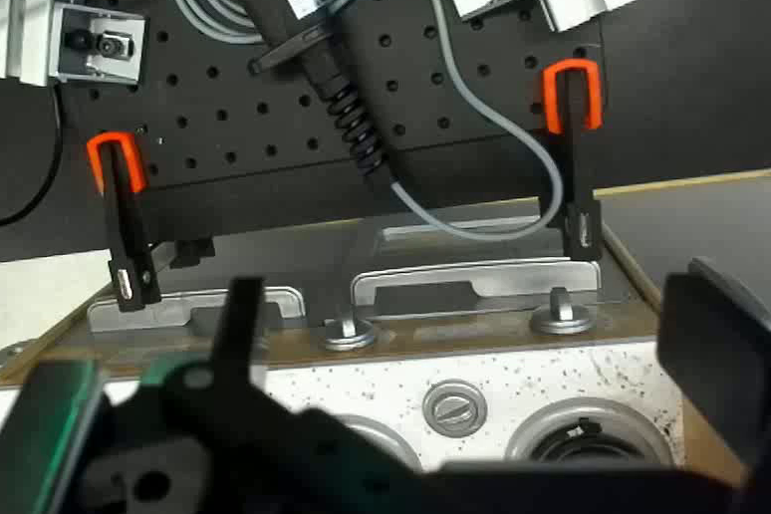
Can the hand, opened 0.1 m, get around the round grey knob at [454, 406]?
Yes

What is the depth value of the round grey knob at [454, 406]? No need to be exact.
Estimated at 61 cm.

